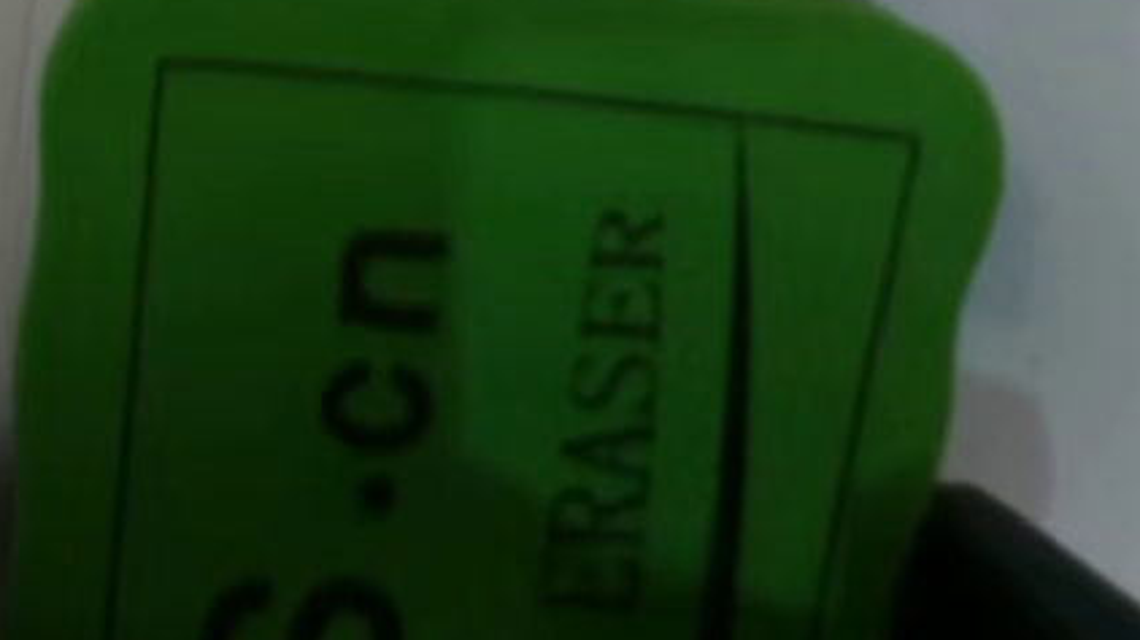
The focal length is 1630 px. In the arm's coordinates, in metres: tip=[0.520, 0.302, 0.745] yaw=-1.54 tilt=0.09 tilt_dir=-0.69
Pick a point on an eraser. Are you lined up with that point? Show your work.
Eraser: pixel (501, 349)
Where the gripper would land: (425, 539)
Gap right in the image ≈ 0.004 m
Gap up in the image ≈ 0.024 m
Image right, in the arm's axes = (cos(yaw), sin(yaw)) = (cos(-1.54), sin(-1.54)) = (0.031, -1.000)
Image up, in the arm's axes = (-sin(yaw), cos(yaw)) = (1.000, 0.031)
Move = gap right × image right + gap up × image up = 0.004 × (0.031, -1.000) + 0.024 × (1.000, 0.031) = (0.024, -0.003) m
New position = tip + move = (0.520, 0.302) + (0.024, -0.003) = (0.544, 0.299) m
Length of the move = √(0.024² + (-0.003)²) = 0.024 m
Lined up (within 0.02 m)? 0.024 ≥ 0.02, so no
